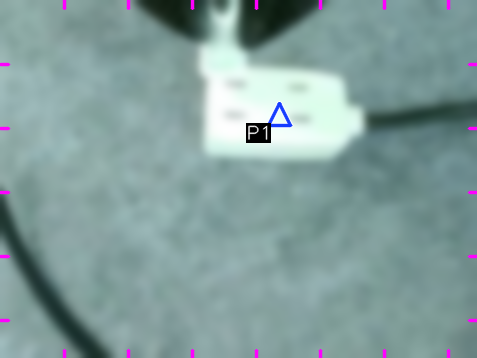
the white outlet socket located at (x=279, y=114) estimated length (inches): 2
